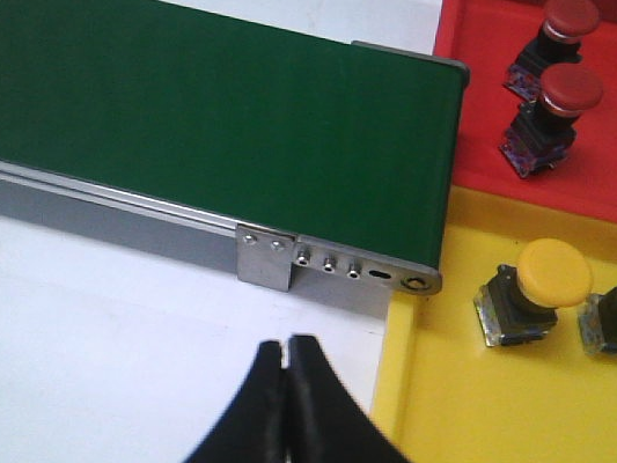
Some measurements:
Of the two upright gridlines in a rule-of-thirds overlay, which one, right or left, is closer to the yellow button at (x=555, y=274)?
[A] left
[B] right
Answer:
[B]
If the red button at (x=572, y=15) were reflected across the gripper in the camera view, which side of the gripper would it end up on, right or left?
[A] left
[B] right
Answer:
[A]
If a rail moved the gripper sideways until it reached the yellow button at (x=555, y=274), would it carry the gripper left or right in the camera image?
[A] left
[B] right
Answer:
[B]
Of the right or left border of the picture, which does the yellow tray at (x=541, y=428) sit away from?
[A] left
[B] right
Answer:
[A]
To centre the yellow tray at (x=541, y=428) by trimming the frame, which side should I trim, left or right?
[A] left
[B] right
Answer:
[A]
